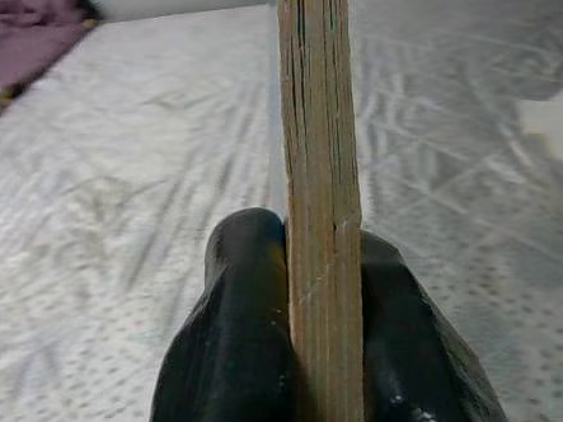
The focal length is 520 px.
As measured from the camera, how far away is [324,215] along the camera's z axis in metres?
0.068

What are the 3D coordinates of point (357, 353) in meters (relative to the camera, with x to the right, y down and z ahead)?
(0.009, 0.018, 0.064)

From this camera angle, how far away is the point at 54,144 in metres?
0.926

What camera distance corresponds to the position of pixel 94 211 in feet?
2.431

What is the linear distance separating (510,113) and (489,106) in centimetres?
3.6

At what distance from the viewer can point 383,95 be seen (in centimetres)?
89.2

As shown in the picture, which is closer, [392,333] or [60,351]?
[392,333]

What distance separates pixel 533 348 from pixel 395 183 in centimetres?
28.4

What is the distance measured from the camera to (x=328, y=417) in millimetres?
62

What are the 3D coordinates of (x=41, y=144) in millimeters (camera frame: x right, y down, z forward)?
(-439, -122, 934)

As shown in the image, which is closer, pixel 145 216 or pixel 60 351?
pixel 60 351

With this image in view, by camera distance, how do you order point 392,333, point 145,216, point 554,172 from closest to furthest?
point 392,333 < point 554,172 < point 145,216

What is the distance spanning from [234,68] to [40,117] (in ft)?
1.334

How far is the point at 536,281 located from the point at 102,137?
72.6cm

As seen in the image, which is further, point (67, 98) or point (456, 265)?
point (67, 98)

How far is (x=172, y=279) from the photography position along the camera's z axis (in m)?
0.606

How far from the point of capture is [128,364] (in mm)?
517

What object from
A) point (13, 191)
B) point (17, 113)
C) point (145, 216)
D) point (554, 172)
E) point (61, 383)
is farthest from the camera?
point (17, 113)

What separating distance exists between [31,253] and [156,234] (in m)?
0.174

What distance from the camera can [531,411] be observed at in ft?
1.417

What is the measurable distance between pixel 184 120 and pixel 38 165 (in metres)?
0.261

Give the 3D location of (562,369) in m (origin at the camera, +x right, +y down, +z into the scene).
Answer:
(0.247, 0.140, 0.460)

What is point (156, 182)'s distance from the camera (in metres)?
0.775
